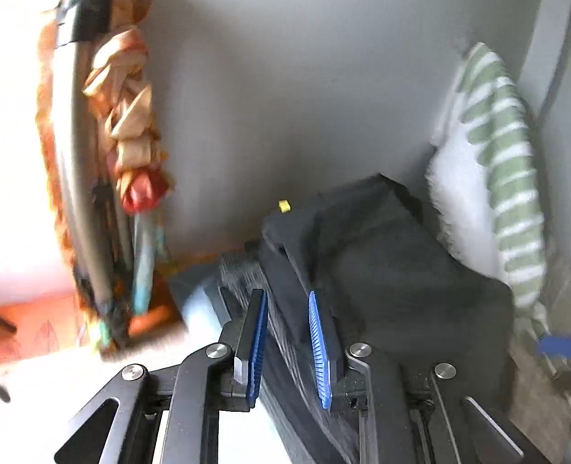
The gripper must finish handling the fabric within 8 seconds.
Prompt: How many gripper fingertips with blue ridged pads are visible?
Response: Two fingertips

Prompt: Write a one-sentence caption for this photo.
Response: A robot gripper with its jaws open reaches toward a dark piece of fabric in front of a grey wall.

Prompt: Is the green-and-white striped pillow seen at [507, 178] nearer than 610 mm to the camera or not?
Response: yes

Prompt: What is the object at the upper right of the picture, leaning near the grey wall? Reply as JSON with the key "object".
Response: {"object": "green-and-white striped pillow"}

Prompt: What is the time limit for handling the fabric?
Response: 8 seconds

